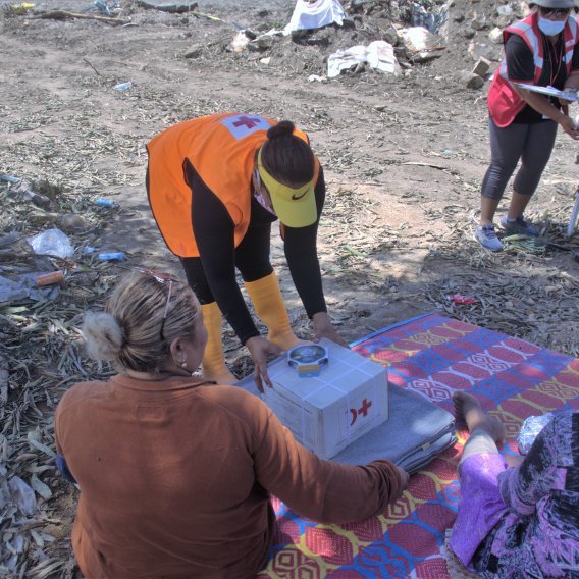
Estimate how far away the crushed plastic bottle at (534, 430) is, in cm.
268.0
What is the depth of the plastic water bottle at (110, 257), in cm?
505.1
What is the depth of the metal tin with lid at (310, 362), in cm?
263.7
